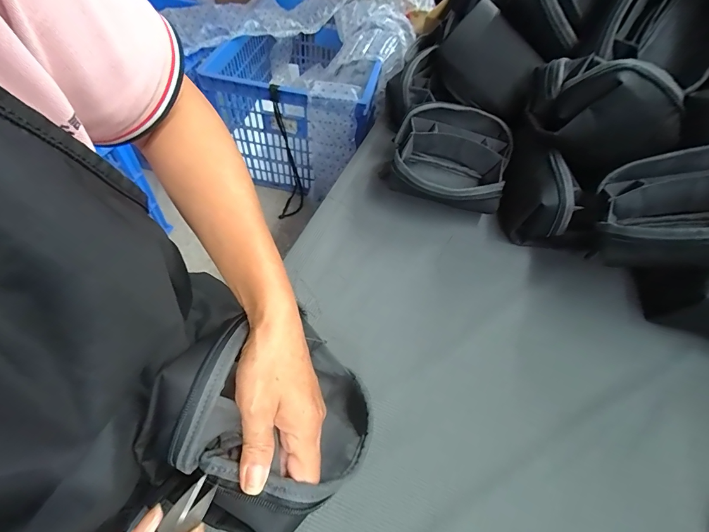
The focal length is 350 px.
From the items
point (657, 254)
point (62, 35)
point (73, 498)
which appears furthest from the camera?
point (657, 254)

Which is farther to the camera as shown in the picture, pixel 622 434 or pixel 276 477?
pixel 622 434

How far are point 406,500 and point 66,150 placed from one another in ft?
1.213

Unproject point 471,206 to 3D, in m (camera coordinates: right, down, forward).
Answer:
(0.168, -0.085, 0.506)

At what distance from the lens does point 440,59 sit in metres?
0.602

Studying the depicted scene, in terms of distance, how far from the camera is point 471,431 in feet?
1.212

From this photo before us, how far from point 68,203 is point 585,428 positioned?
48.7 centimetres

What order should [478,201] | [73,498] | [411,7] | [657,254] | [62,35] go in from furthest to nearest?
1. [411,7]
2. [478,201]
3. [657,254]
4. [73,498]
5. [62,35]

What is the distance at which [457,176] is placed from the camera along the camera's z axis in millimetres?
562

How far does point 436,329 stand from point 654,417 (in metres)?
0.250

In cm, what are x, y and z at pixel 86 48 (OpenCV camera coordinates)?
(-14.3, -11.6, 18.8)

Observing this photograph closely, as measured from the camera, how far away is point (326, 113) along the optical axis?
136.4cm

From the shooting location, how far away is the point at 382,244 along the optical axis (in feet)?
1.654

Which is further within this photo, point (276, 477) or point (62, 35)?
point (276, 477)

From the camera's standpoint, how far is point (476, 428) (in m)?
0.372

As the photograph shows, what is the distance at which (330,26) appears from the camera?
7.402 ft

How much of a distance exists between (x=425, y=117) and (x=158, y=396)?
49.1 cm

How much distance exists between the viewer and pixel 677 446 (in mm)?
368

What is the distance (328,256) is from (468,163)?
0.878ft

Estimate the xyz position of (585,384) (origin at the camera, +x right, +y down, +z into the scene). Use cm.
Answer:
(26.8, 13.8, 40.8)

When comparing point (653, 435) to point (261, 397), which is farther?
point (653, 435)

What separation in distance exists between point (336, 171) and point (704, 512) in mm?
1360

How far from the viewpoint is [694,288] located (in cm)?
39.2
